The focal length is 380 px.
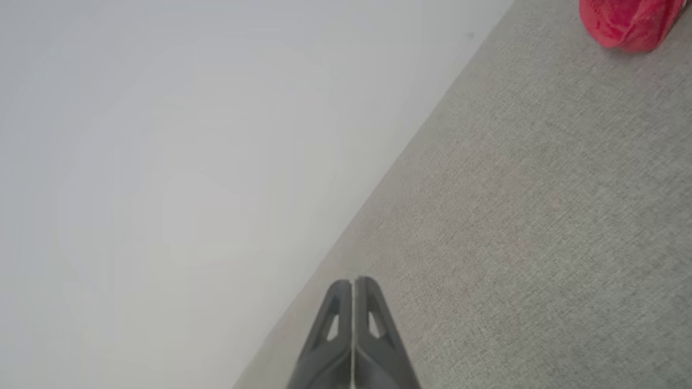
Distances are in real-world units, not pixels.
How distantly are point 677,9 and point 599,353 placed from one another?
0.169 m

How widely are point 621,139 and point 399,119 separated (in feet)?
1.394

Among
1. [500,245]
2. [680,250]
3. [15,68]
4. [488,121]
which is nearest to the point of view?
[680,250]

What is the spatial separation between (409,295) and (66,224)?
0.535 meters

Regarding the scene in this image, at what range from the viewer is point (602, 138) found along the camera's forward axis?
0.625ft

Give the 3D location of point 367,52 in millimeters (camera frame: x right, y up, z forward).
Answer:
(30, 198, 549)

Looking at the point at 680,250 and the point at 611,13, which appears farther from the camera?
the point at 611,13

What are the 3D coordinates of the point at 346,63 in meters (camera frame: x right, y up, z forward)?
(0.000, 0.181, 0.544)

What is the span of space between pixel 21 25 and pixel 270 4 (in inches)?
11.26

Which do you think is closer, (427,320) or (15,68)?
(427,320)

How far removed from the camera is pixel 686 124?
6.26 inches

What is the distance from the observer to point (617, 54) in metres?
0.212

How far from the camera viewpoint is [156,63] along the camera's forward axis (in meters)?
0.490

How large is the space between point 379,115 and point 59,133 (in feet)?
1.433

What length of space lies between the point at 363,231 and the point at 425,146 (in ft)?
0.350

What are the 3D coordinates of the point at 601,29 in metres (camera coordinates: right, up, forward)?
(0.150, 0.097, 0.225)

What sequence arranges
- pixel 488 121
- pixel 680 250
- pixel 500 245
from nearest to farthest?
1. pixel 680 250
2. pixel 500 245
3. pixel 488 121

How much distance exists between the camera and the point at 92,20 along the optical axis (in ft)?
1.468

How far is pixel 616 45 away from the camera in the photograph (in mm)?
209

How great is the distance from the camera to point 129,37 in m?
0.470

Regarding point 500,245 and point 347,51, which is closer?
point 500,245

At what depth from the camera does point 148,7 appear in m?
0.461

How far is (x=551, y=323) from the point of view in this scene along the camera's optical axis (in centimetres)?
16.5
